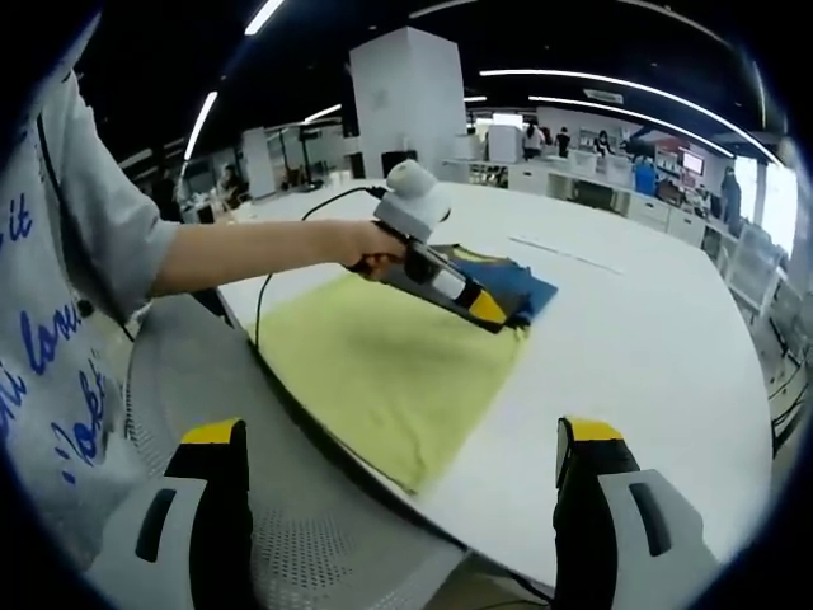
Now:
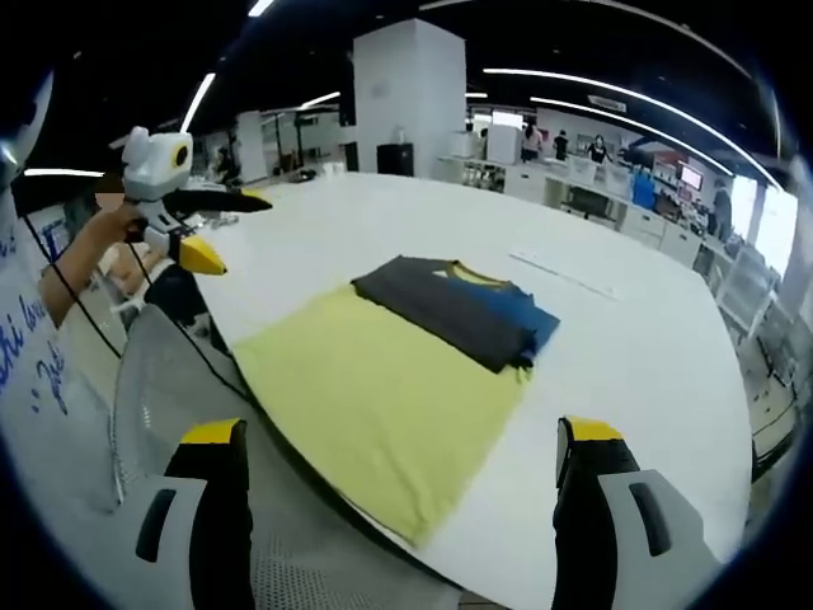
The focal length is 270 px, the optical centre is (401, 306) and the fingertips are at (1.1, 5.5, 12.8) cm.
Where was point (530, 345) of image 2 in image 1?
[526, 307]
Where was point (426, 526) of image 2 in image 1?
[425, 473]
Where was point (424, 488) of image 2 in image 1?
[425, 435]
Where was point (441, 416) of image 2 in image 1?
[442, 371]
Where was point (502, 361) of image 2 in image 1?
[500, 323]
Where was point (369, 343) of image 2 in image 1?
[375, 314]
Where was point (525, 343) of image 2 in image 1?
[521, 307]
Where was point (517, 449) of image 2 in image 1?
[517, 400]
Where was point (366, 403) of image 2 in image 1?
[371, 362]
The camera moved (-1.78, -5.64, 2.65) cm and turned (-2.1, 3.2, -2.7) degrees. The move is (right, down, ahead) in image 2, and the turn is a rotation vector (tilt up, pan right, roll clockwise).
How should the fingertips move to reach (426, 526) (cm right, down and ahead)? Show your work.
Same point in image 1: (425, 473)
Lens distortion: too large to triangulate
Depth by eye ≈ 17.9 cm
Right of the camera ≈ 2.2 cm
Down from the camera ≈ 19.5 cm
From the fingertips = (right, down, depth) − fingertips = (2.2, 19.5, 17.9) − (1.1, 5.5, 12.8) = (1.1, 14.0, 5.1) cm
Between the fingers? no
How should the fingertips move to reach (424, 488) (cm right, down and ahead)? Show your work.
Same point in image 1: (425, 435)
Lens distortion: too large to triangulate
Depth by eye ≈ 21.0 cm
Right of the camera ≈ 2.2 cm
Down from the camera ≈ 17.1 cm
From the fingertips = (right, down, depth) − fingertips = (2.2, 17.1, 21.0) − (1.1, 5.5, 12.8) = (1.1, 11.6, 8.2) cm
Between the fingers? no
